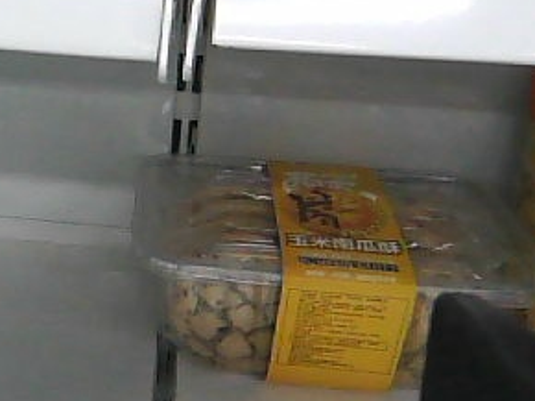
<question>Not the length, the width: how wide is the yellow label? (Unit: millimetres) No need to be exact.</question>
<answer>73 millimeters.</answer>
